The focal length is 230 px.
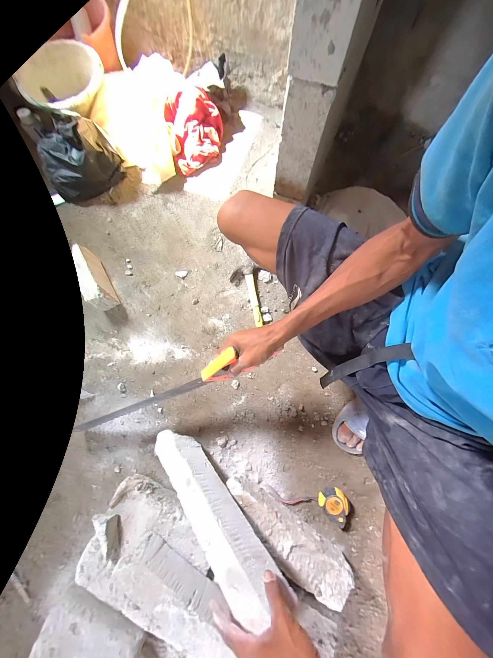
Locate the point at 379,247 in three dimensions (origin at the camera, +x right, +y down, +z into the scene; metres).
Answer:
(0.194, -0.119, 0.331)

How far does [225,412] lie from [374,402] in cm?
36.6

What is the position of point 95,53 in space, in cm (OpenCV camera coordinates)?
(-49.8, -90.9, 75.3)

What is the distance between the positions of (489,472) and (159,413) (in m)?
0.651

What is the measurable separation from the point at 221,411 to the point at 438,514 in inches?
17.83

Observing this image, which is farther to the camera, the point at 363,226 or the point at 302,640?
the point at 363,226

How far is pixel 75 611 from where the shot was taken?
0.467 meters

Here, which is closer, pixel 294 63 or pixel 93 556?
pixel 294 63

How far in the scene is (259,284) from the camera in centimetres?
70.1

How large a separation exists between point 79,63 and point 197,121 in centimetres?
50.8

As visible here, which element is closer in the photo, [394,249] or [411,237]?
[411,237]

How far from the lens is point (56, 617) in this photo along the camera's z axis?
462 millimetres

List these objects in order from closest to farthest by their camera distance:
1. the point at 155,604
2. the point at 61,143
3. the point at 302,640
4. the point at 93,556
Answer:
the point at 302,640
the point at 155,604
the point at 93,556
the point at 61,143

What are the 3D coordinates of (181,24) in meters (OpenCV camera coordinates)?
(-0.248, -1.163, 0.870)

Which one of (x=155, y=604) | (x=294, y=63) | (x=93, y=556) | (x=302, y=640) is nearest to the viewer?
(x=302, y=640)

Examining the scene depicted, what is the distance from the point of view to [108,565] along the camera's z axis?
47.2 cm

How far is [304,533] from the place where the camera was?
0.484 metres

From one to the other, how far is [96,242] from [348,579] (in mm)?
1092

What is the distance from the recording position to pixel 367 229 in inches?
24.47

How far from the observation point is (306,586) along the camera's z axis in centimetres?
45.2

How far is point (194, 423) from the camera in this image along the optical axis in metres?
0.611

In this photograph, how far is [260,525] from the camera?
1.556 feet

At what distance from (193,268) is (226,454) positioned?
550mm
